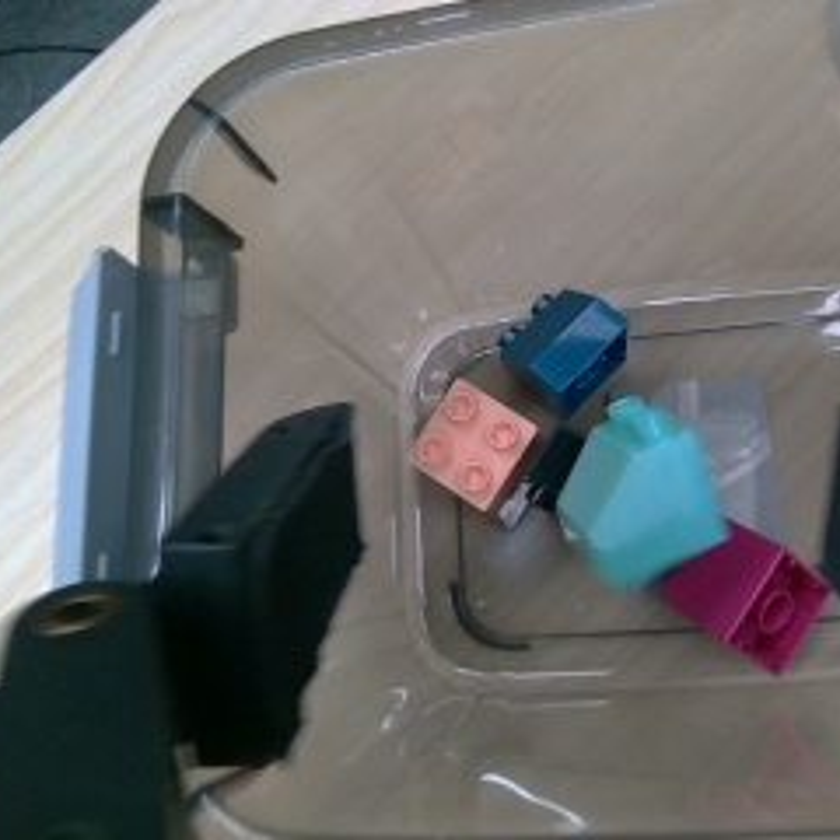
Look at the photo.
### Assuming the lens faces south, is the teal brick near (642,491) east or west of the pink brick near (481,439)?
West.

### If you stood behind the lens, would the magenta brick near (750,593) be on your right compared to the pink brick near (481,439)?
Yes.

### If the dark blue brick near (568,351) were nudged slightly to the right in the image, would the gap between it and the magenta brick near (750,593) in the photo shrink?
Yes.

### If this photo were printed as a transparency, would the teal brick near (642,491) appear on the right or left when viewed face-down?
Left.

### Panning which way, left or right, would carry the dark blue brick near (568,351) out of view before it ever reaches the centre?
Left.

